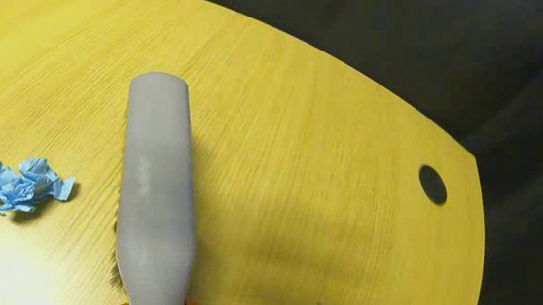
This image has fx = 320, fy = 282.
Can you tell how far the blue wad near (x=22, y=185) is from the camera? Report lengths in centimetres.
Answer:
Approximately 14.4 centimetres.
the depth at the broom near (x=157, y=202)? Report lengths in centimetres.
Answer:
The camera is 11.0 centimetres from the broom near (x=157, y=202).
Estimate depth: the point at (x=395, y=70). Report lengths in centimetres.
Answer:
It's about 43.0 centimetres away.
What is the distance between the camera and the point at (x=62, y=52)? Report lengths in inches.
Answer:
The depth is 9.4 inches.
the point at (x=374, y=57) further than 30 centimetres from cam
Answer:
Yes.
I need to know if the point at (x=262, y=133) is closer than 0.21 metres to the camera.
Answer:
No.
